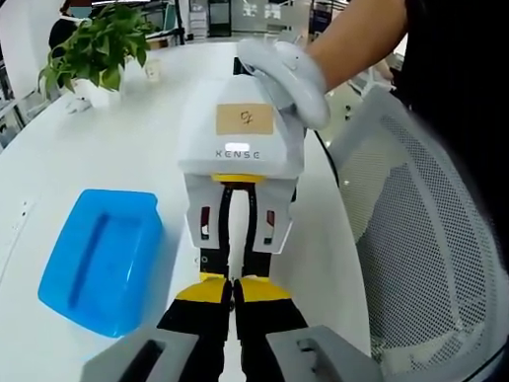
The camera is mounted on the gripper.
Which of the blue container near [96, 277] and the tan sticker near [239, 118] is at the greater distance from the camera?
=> The more distant is the blue container.
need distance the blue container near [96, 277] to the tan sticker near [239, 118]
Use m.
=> approx 0.25 meters
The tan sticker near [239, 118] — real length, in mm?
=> Approximately 25 millimeters.
